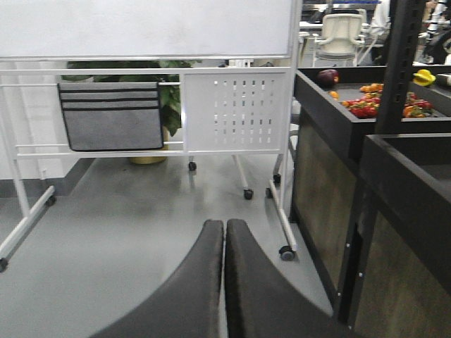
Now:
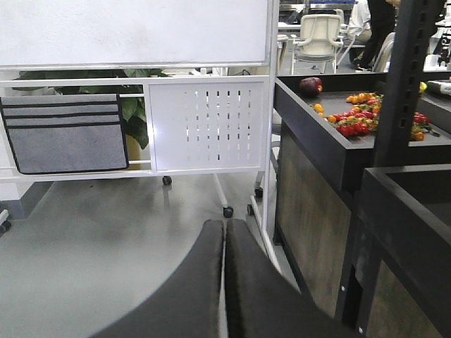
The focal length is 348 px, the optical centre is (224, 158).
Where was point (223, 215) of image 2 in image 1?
[243, 198]
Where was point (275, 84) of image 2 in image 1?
[296, 75]
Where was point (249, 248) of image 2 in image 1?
on the gripper
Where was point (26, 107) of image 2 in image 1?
[80, 92]
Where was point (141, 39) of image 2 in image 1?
[180, 34]
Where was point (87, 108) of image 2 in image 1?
[131, 93]
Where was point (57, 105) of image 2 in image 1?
[106, 91]
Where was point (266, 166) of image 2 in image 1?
[284, 149]
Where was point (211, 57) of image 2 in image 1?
[239, 50]
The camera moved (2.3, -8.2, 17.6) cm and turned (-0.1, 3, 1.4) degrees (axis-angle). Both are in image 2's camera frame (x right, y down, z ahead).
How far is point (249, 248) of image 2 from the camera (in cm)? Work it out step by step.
Same point in image 1: it moves with the camera, so can't triangulate
Estimated depth: about 9.5 cm
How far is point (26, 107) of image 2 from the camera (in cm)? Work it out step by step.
Same point in image 1: (80, 92)
Lens distortion: small
With the camera's turn undone = (80, 92) rotated by (0.1, -3, -1.4) degrees = (56, 94)
Disparity in x = 56 - 26 = 30 px
Pixels from centre = 56 - 224 = -168 px
Depth = (focal length * move right - pixels from centre * move ahead) / disparity = (348 * 2.3 - (-168) * 17.6) / 30 = (800.4 - (-2956.8)) / 30 = 3757.2 / 30 = 125.2 cm
